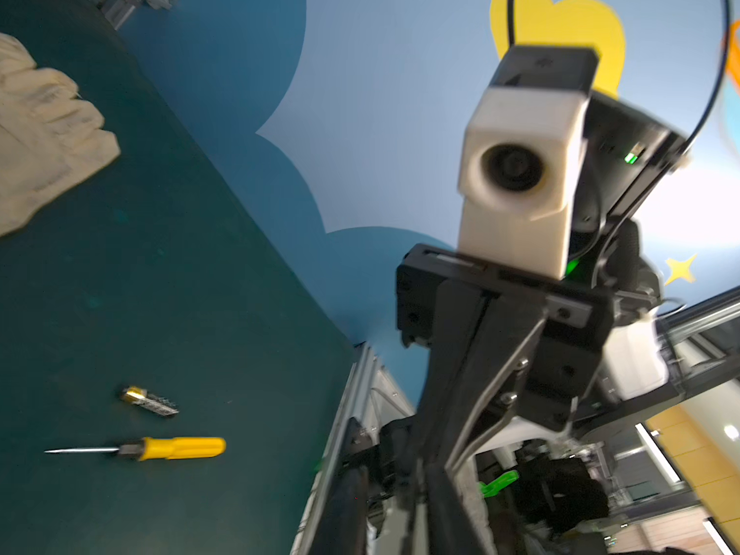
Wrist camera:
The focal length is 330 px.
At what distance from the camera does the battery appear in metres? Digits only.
0.31
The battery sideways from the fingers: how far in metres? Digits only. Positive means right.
-0.24
